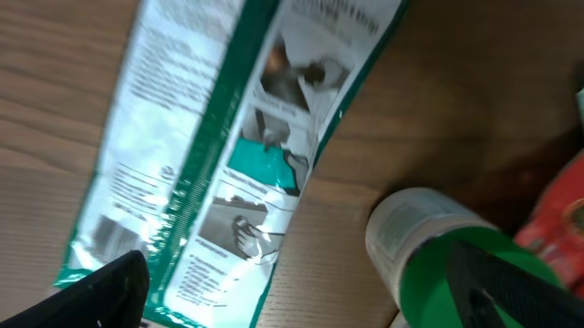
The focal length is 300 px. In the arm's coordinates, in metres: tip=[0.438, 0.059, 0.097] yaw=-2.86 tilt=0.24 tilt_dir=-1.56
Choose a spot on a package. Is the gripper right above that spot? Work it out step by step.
Package: pixel (244, 71)
Going straight down, the gripper lands at: (280, 196)
Offset right in the picture ~ -0.019 m
Offset up in the picture ~ 0.070 m
Picture right, in the arm's axes = (cos(yaw), sin(yaw)) = (cos(-2.86), sin(-2.86)) = (-0.961, -0.278)
Picture up, in the arm's axes = (-sin(yaw), cos(yaw)) = (0.278, -0.961)
Move = offset right * picture right + offset up * picture up = -0.019 * (-0.961, -0.278) + 0.070 * (0.278, -0.961) = (0.038, -0.062) m
Goal = tip + move = (0.438, 0.059) + (0.038, -0.062) = (0.476, -0.003) m
Length of the move = sqrt(0.038**2 + (-0.062)**2) = 0.073 m
Lined up (within 0.02 m)? 0.073 >= 0.02, so no
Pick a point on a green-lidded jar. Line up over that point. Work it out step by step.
Green-lidded jar: pixel (421, 221)
Going straight down, the gripper lands at: (280, 196)
Offset right in the picture ~ 0.075 m
Offset up in the picture ~ -0.008 m
Picture right, in the arm's axes = (cos(yaw), sin(yaw)) = (cos(-2.86), sin(-2.86)) = (-0.961, -0.278)
Picture up, in the arm's axes = (-sin(yaw), cos(yaw)) = (0.278, -0.961)
Move = offset right * picture right + offset up * picture up = 0.075 * (-0.961, -0.278) + (-0.008) * (0.278, -0.961) = (-0.074, -0.013) m
Goal = tip + move = (0.438, 0.059) + (-0.074, -0.013) = (0.364, 0.046) m
Length of the move = sqrt((-0.074)**2 + (-0.013)**2) = 0.075 m
Lined up before the move (within 0.02 m)? 0.075 >= 0.02, so no
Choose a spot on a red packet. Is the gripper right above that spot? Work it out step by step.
Red packet: pixel (550, 236)
Going straight down, the gripper lands at: (280, 196)
Offset right in the picture ~ 0.174 m
Offset up in the picture ~ -0.029 m
Picture right, in the arm's axes = (cos(yaw), sin(yaw)) = (cos(-2.86), sin(-2.86)) = (-0.961, -0.278)
Picture up, in the arm's axes = (-sin(yaw), cos(yaw)) = (0.278, -0.961)
Move = offset right * picture right + offset up * picture up = 0.174 * (-0.961, -0.278) + (-0.029) * (0.278, -0.961) = (-0.175, -0.021) m
Goal = tip + move = (0.438, 0.059) + (-0.175, -0.021) = (0.263, 0.038) m
Length of the move = sqrt((-0.175)**2 + (-0.021)**2) = 0.176 m
Lined up (within 0.02 m)? 0.176 >= 0.02, so no
